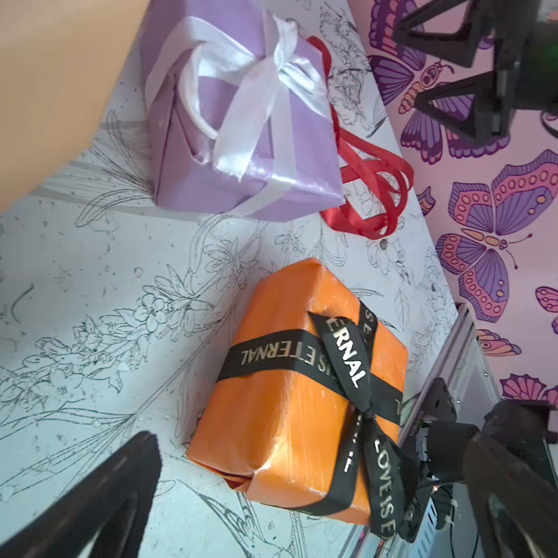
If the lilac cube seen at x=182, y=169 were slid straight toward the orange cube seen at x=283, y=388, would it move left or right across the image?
right

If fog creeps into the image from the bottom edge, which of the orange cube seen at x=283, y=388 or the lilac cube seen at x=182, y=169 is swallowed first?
the orange cube

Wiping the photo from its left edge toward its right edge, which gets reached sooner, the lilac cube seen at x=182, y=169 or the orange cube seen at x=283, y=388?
the lilac cube

